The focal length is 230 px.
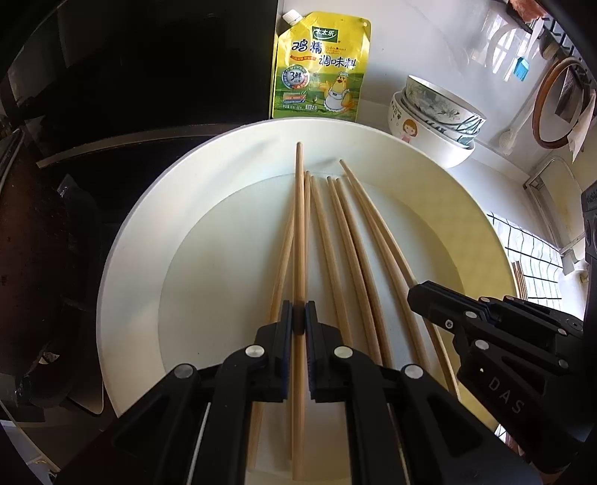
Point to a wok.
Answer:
(45,242)

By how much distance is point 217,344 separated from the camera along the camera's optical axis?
0.442 ft

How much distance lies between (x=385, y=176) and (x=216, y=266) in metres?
0.17

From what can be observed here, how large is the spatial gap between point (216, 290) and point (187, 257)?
35 millimetres

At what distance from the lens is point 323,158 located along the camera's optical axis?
194mm

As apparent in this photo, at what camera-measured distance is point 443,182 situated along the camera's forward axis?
0.553 feet

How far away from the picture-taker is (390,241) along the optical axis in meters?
0.18

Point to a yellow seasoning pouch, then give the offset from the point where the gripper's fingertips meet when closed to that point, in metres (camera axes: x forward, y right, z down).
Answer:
(320, 66), offset (0.101, 0.030, -0.280)

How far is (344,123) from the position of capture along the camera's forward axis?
0.548ft

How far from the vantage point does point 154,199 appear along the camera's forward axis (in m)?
0.12

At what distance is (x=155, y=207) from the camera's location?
0.12 meters

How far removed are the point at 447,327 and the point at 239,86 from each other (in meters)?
0.30

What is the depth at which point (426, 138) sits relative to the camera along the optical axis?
0.711 ft

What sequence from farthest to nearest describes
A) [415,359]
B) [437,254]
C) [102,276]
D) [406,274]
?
1. [437,254]
2. [406,274]
3. [415,359]
4. [102,276]

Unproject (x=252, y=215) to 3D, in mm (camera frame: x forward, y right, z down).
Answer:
(180, -37, -29)

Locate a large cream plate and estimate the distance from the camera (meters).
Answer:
(131, 261), 0.108 meters

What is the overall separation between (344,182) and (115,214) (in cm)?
24.3

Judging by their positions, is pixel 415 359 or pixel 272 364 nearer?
pixel 272 364

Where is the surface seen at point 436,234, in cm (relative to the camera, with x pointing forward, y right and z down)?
(19.9, 13.9, -1.6)

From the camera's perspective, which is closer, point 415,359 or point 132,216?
point 132,216
